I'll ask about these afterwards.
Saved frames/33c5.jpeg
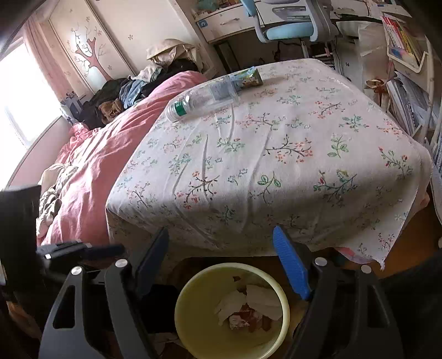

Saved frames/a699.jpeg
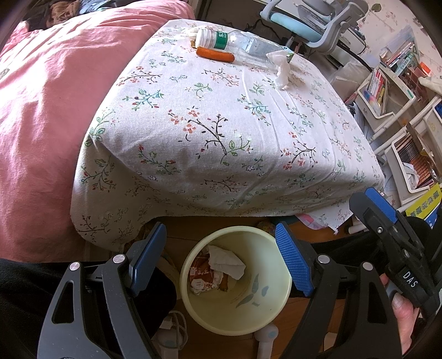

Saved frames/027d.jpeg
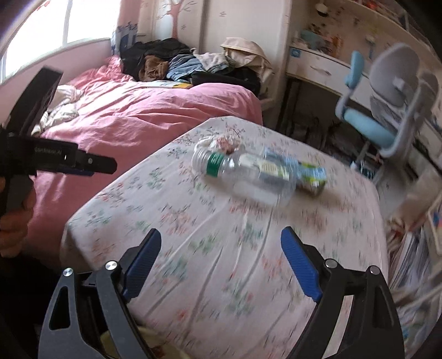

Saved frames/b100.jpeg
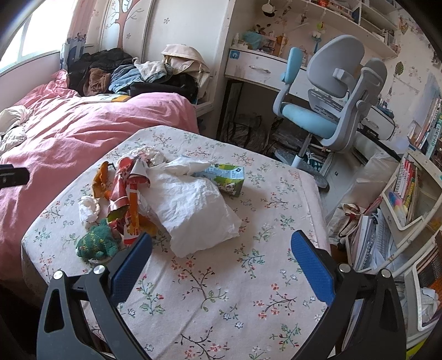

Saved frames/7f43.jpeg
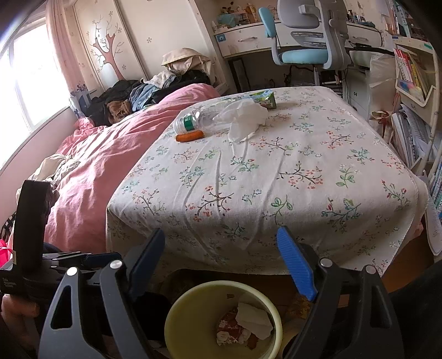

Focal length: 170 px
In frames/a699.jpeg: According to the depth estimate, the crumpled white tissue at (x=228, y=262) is 470 mm from the camera.
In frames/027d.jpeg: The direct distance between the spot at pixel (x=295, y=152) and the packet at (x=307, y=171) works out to 129 mm.
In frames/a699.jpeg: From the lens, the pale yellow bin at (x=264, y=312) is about 272 mm away.
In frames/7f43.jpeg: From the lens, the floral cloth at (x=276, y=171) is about 198 mm away.
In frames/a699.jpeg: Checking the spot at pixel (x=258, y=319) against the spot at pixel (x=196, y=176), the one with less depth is the spot at pixel (x=196, y=176).
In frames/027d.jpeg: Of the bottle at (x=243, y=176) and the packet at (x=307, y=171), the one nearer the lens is the bottle.
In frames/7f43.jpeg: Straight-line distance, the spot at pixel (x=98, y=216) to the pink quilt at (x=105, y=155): 185 mm.
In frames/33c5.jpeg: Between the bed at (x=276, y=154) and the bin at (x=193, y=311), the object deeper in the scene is the bin.
